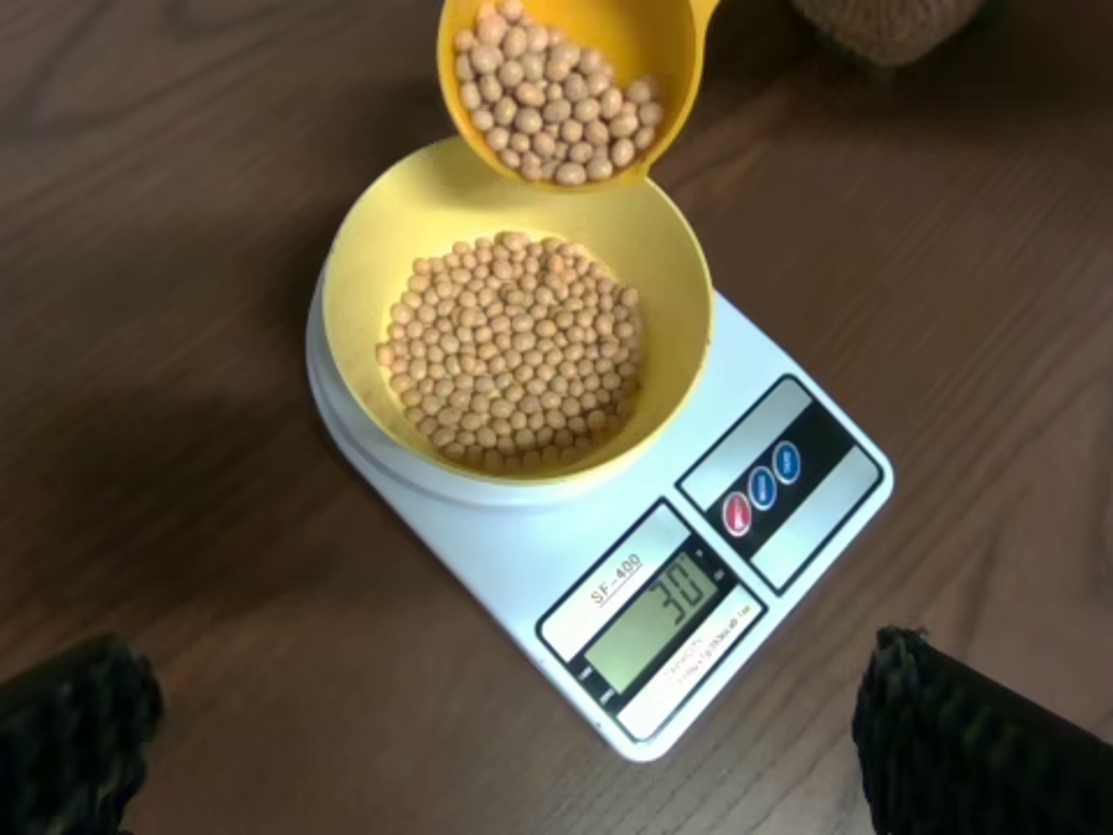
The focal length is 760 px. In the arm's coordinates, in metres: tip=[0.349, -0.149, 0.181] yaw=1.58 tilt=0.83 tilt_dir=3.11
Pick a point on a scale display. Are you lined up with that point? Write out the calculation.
Scale display: at (659, 606)
Where the gripper would land if lowered vertically: (485, 704)
Offset right in the picture ≈ 0.060 m
Offset up in the picture ≈ 0.033 m
Picture right, in the arm's axes = (cos(yaw), sin(yaw)) = (cos(1.58), sin(1.58)) = (-0.009, 1.000)
Picture up, in the arm's axes = (-sin(yaw), cos(yaw)) = (-1.000, -0.009)
Move = offset right · picture right + offset up · picture up = 0.060 · (-0.009, 1.000) + 0.033 · (-1.000, -0.009) = (-0.034, 0.060) m
Target = tip + move = (0.349, -0.149) + (-0.034, 0.060) = (0.315, -0.089) m
Distance to move = √((-0.034)² + 0.060²) = 0.069 m
Lined up (within 0.02 m)? 0.069 ≥ 0.02, so no
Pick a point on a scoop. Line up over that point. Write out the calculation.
Scoop: at (564, 93)
Where the gripper would land if lowered vertically: (485, 704)
Offset right in the picture ≈ 0.015 m
Offset up in the picture ≈ 0.151 m
Picture right, in the arm's axes = (cos(yaw), sin(yaw)) = (cos(1.58), sin(1.58)) = (-0.009, 1.000)
Picture up, in the arm's axes = (-sin(yaw), cos(yaw)) = (-1.000, -0.009)
Move = offset right · picture right + offset up · picture up = 0.015 · (-0.009, 1.000) + 0.151 · (-1.000, -0.009) = (-0.151, 0.014) m
Target = tip + move = (0.349, -0.149) + (-0.151, 0.014) = (0.198, -0.135) m
Distance to move = √((-0.151)² + 0.014²) = 0.152 m
Lined up already (within 0.02 m)? 0.152 ≥ 0.02, so no
